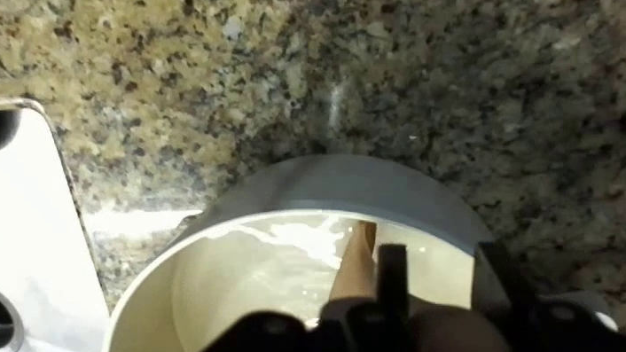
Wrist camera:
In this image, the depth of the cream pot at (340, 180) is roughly 13.2 inches.
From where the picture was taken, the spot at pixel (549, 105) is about 14.4 inches away.
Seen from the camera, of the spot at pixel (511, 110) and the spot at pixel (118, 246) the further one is the spot at pixel (118, 246).
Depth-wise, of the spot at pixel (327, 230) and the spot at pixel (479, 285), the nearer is the spot at pixel (479, 285).
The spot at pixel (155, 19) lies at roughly 14.9 inches from the camera.
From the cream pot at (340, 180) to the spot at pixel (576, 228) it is 6.3 inches.
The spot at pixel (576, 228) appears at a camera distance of 15.5 inches.
